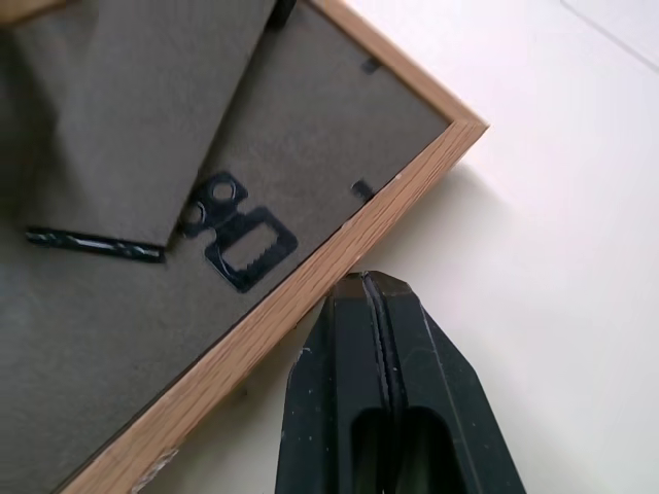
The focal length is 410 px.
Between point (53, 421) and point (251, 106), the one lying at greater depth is point (251, 106).
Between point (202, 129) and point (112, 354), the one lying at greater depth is point (202, 129).
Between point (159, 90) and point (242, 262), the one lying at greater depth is point (159, 90).
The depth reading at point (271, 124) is 12.3cm.
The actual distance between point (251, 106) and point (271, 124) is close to 0.8cm.
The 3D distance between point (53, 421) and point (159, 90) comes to 9.2cm.
